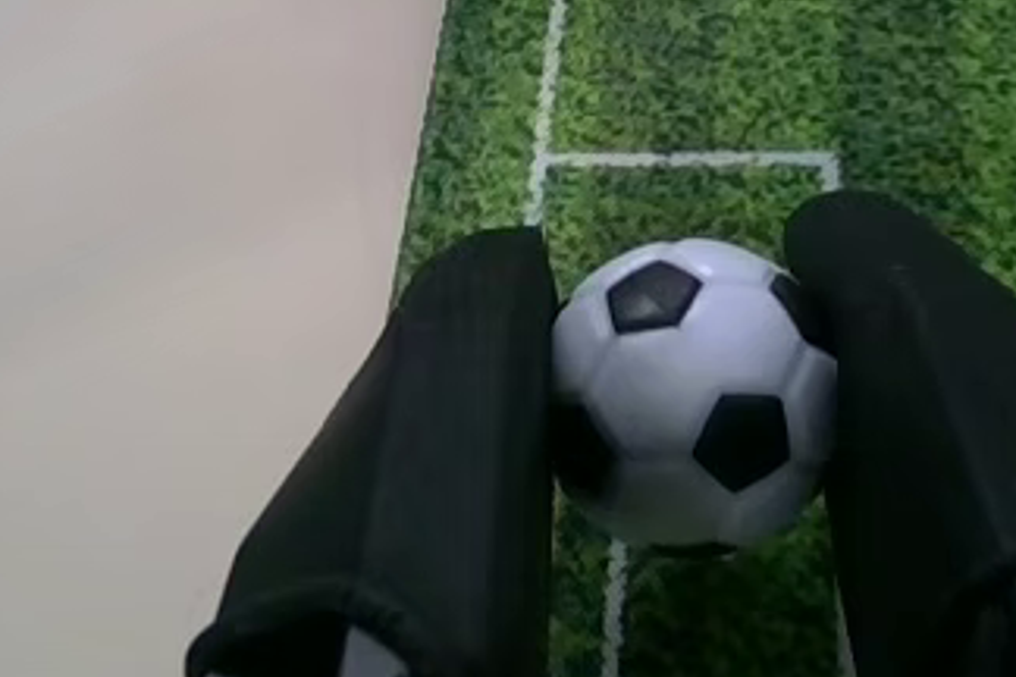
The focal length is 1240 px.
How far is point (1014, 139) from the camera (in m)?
0.125
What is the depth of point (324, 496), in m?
0.066
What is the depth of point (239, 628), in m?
0.060
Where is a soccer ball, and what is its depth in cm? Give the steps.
Pixel: (694, 377)
Edge pixels: (694, 239), (694, 553)
Size in pixels = 553 - 239 = 314 px
Physical size ≈ 2.1 cm
Depth = focal length × physical size / size in pixels = 1240 × 2.1 / 314 = 8.3 cm
